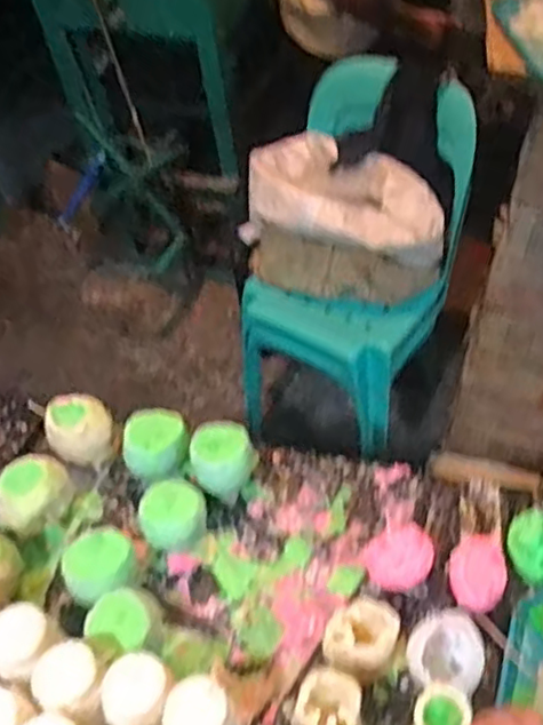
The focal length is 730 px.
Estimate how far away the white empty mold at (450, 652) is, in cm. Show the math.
Edge pixels: (457, 608), (458, 690)
Actual size ≈ 8.2 cm
Size in pixels = √((458 - 457)² + (690 - 608)²) = 82 px
Depth = focal length × actual size / size in pixels = 730 × 8.2 / 82 = 73.0 cm
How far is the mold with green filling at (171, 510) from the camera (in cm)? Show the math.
Edge pixels: (172, 477), (172, 552)
Actual size ≈ 8.5 cm
Size in pixels = 552 - 477 = 75 px
Depth = focal length × actual size / size in pixels = 730 × 8.5 / 75 = 82.7 cm
